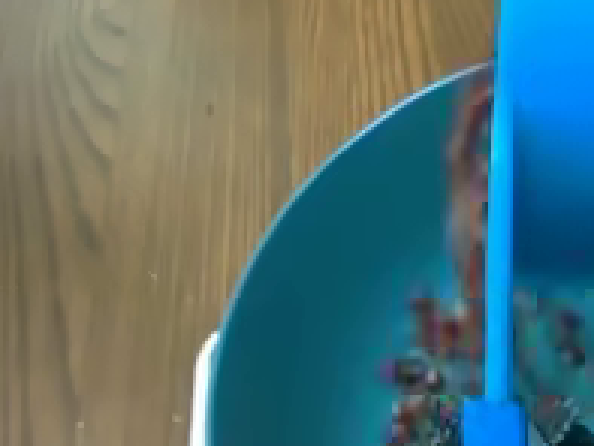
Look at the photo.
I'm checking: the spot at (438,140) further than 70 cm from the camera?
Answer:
No
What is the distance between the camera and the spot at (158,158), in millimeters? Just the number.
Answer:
478
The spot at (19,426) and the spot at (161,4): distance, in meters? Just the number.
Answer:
0.236
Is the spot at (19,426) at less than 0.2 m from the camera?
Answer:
No
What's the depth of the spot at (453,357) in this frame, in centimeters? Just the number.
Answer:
29.8
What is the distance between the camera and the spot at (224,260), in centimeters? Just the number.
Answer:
42.2
